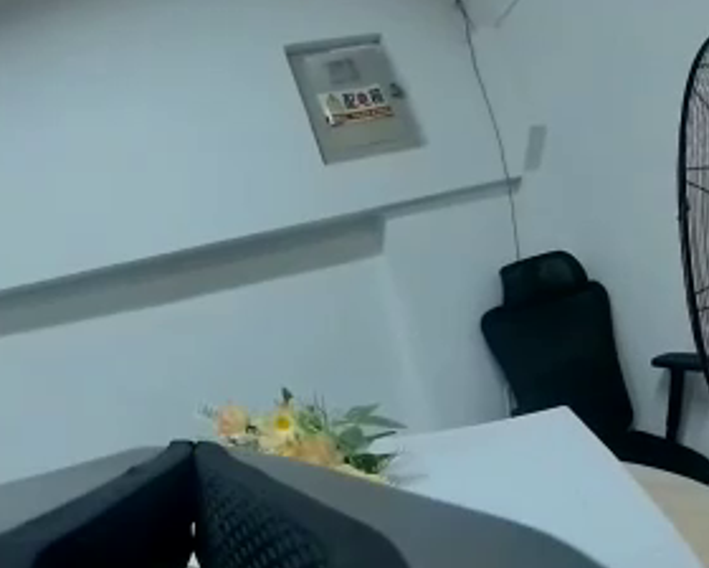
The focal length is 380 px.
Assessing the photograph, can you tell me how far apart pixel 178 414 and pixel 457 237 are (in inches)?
49.72

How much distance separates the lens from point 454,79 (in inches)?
65.10

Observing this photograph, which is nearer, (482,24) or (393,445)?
(393,445)

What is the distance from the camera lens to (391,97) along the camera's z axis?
1.561m

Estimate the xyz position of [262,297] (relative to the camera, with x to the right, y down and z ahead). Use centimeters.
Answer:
(-33.3, 5.4, 139.4)

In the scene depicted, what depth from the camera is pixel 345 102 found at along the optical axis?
1.497m

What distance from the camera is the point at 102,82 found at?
3.740ft

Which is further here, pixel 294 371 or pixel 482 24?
pixel 482 24

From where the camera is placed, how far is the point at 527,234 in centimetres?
167.8

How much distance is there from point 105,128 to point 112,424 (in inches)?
44.92

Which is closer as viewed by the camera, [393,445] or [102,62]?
[393,445]

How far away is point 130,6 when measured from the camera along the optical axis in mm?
1205

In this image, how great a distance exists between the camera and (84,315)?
1.153 metres

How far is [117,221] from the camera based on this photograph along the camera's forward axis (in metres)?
1.124

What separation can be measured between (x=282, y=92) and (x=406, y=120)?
1.698 feet

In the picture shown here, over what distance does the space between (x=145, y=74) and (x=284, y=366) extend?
4.157 feet

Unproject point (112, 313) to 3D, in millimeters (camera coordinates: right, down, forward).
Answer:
(-860, 122, 1194)

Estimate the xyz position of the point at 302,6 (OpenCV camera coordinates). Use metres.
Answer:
(-0.140, -1.223, 1.481)

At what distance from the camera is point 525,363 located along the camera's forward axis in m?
1.458

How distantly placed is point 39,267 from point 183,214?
0.567 meters

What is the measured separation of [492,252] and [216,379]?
1.189 m
